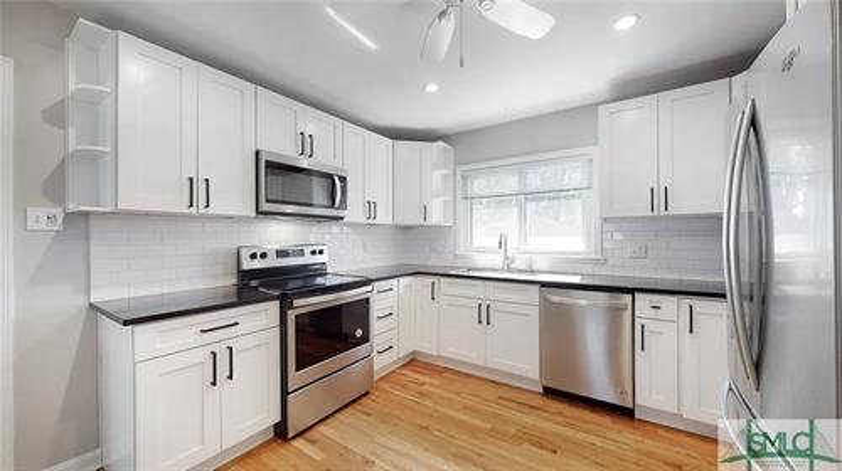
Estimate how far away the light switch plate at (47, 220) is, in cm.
171.4
